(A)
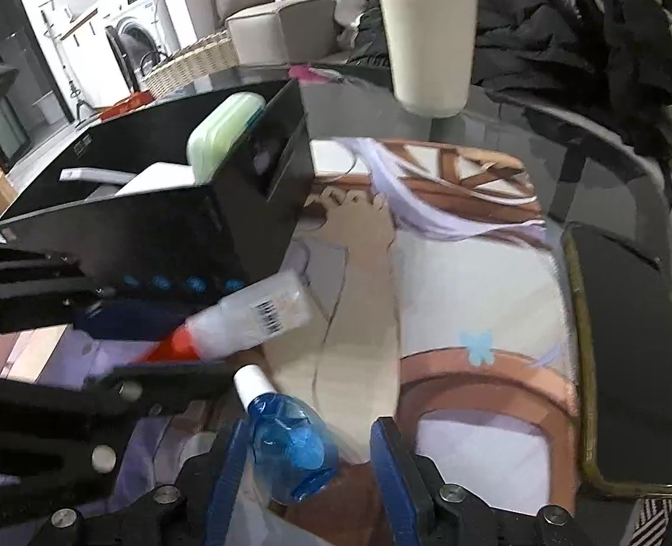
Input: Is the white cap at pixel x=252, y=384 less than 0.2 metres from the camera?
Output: yes
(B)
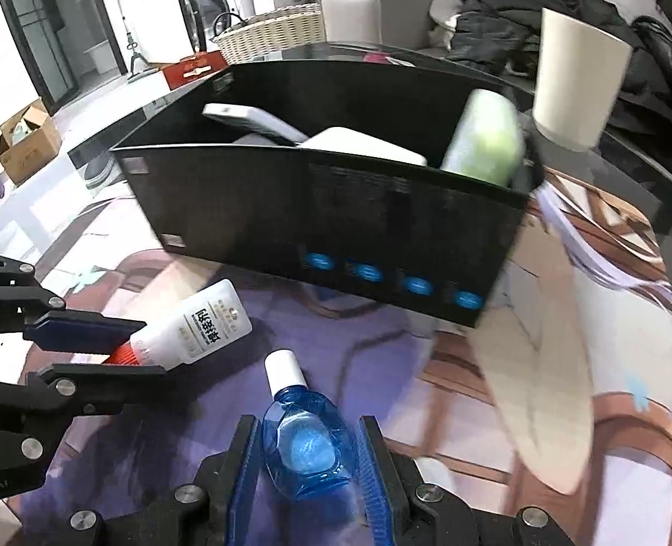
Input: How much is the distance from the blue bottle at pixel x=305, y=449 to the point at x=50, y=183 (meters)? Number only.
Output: 0.44
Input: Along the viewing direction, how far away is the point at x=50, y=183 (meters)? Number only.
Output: 0.33
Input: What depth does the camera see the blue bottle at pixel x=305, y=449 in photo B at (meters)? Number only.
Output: 0.10
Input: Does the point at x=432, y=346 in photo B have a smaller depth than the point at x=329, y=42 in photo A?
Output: yes
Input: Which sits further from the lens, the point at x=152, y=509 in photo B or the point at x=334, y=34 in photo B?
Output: point at x=334, y=34 in photo B
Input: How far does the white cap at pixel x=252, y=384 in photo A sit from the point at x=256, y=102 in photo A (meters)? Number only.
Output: 0.12
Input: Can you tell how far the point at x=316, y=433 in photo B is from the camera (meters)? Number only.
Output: 0.11
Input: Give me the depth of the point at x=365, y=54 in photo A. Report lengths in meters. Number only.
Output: 0.64
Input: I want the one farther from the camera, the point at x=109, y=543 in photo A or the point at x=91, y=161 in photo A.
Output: point at x=91, y=161 in photo A
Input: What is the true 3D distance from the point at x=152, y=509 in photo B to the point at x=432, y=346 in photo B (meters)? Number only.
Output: 0.12
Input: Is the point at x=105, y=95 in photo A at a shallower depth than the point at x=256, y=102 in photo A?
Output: no
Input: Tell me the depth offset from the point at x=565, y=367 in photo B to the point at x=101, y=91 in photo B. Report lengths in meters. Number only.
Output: 2.06
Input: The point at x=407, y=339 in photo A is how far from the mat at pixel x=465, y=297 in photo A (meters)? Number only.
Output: 0.04
